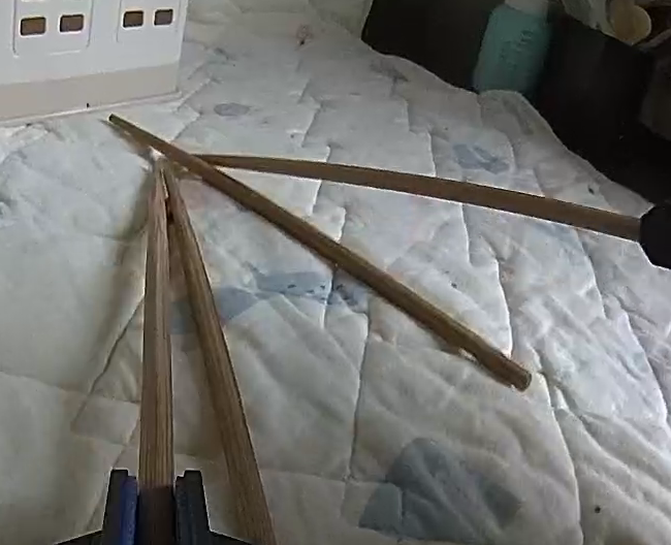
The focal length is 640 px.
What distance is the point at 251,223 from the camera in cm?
25.9

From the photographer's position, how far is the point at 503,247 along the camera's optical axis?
0.308 metres

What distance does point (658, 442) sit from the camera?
215mm

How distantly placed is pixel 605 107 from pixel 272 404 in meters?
0.526

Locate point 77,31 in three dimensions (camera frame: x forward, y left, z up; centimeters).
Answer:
(29.7, 12.7, 13.0)

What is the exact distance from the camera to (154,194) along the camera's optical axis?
256mm

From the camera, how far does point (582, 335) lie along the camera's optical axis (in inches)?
10.29

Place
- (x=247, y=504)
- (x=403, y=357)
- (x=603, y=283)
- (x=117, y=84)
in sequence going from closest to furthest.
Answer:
(x=247, y=504) → (x=403, y=357) → (x=603, y=283) → (x=117, y=84)

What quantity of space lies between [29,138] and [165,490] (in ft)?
0.744

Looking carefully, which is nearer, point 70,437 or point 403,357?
point 70,437

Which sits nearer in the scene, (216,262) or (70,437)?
(70,437)

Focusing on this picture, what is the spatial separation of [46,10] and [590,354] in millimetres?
298

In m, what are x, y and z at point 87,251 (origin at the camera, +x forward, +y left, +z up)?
(0.214, 0.087, 0.008)

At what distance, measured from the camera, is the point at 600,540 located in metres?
0.168

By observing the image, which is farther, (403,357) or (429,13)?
(429,13)

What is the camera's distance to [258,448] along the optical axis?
0.163 meters

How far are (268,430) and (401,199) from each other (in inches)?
7.04

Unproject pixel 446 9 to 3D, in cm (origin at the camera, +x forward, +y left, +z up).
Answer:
(72.3, -14.9, 31.4)

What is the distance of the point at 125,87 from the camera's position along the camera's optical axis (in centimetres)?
34.0

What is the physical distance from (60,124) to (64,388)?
0.627 ft

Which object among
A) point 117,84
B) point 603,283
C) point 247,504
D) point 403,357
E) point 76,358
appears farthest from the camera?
point 117,84

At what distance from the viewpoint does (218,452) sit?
0.158m

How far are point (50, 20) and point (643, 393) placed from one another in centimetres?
32.4
